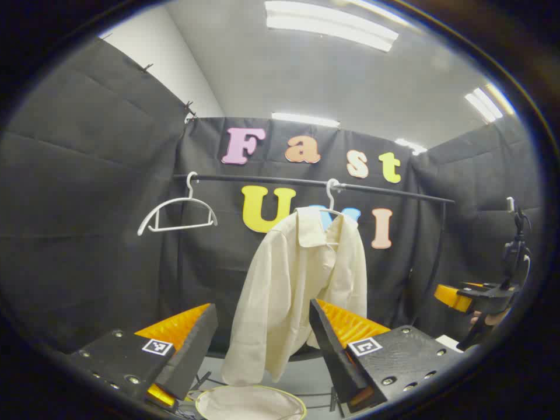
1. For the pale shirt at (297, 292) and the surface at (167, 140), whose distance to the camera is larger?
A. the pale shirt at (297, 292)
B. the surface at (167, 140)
B.
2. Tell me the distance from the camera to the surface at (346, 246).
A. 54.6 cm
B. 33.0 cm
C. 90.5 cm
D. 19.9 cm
A.
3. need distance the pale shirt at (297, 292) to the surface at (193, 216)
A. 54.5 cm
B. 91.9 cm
B.
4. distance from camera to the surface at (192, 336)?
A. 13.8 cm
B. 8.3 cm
B.
